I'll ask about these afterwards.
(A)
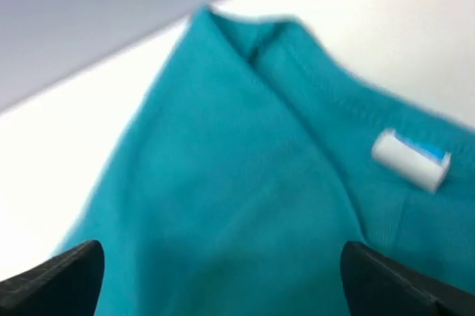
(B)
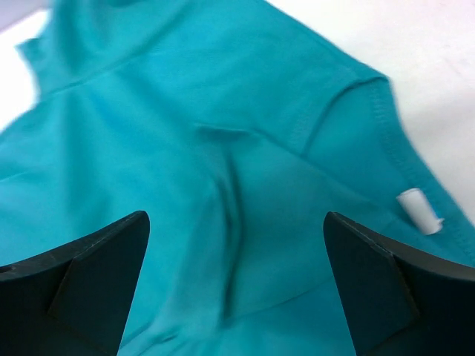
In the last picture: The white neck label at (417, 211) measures 1.5 cm across.
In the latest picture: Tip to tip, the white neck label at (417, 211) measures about 2.9 cm.
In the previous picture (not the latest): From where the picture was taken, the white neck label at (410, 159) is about 15.0 cm away.
